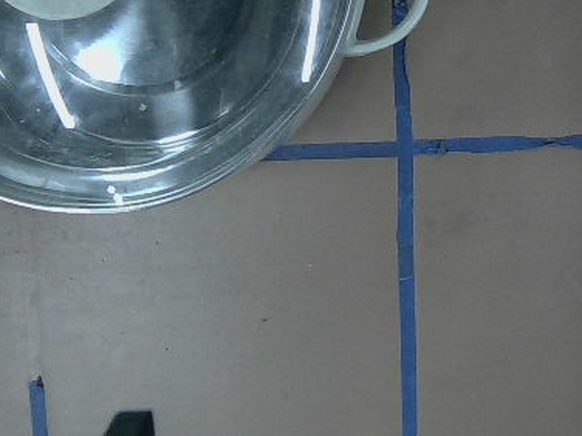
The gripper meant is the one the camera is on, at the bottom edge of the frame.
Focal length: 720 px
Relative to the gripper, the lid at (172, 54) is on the left.
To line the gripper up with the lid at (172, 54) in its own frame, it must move 9.0 centimetres up.
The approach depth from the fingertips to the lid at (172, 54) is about 25.2 centimetres.
